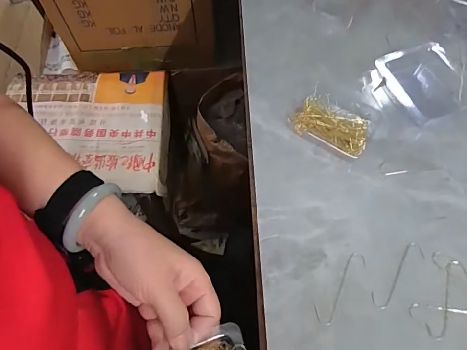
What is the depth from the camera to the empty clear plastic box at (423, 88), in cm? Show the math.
Edge pixels: (404, 49), (437, 118)
Real size across the view ≈ 7.8 cm
Size in pixels = √((437 - 404)² + (118 - 49)²) = 76 px
Focal length ≈ 370 px
Depth = focal length · real size / size in pixels = 370 · 7.8 / 76 = 38.0 cm
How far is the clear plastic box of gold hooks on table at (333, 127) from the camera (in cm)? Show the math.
Edge pixels: (294, 111), (366, 144)
Real size across the view ≈ 7.6 cm
Size in pixels = √((366 - 294)² + (144 - 111)²) = 79 px
Depth = focal length · real size / size in pixels = 370 · 7.6 / 79 = 35.6 cm
